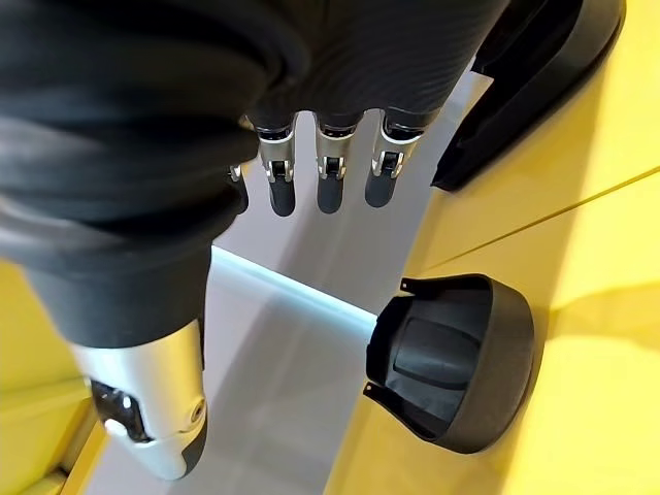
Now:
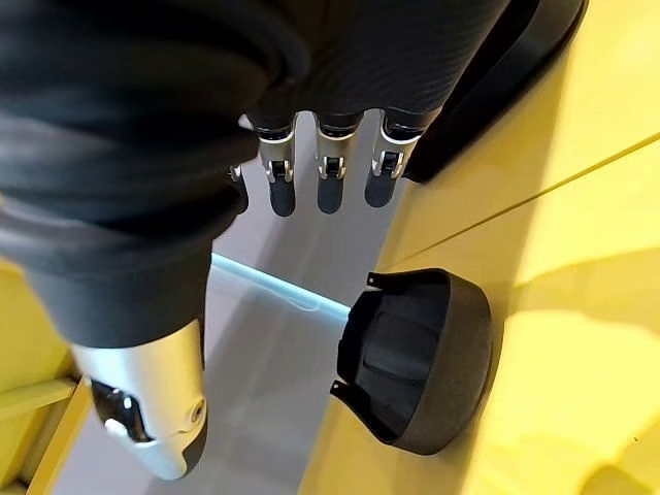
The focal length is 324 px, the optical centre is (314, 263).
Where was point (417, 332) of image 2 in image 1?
[452, 337]
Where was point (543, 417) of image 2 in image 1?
[589, 417]
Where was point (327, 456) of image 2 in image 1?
[355, 459]
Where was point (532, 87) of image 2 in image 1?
[568, 99]
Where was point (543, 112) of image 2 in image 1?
[581, 124]
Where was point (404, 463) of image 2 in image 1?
[441, 464]
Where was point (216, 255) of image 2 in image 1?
[239, 258]
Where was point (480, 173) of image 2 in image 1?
[514, 182]
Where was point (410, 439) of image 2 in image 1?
[453, 437]
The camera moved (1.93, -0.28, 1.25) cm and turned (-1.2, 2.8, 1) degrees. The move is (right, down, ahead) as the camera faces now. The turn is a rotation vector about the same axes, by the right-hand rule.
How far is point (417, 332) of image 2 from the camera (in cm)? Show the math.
Same point in image 1: (452, 337)
Lens distortion: small
Corrected for the turn = (452, 337) rotated by (1.2, -2.8, -1) degrees = (434, 326)
Shift in x = 434 - 417 = 17 px
Pixels from centre = 434 - 314 = 120 px
Depth = (focal length * move right - pixels from centre * move ahead) / shift = (324 * 1.93 - 120 * 1.25) / 17 = (625.32 - 150) / 17 = 475.32 / 17 = 28.0 cm
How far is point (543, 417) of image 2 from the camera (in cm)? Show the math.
Same point in image 1: (589, 417)
Lens distortion: small
Corrected for the turn = (589, 417) rotated by (1.2, -2.8, -1) degrees = (563, 399)
Shift in x = 563 - 543 = 20 px
Pixels from centre = 563 - 314 = 249 px
Depth = (focal length * move right - pixels from centre * move ahead) / shift = (324 * 1.93 - 249 * 1.25) / 20 = (625.32 - 311.25) / 20 = 314.07 / 20 = 15.7 cm
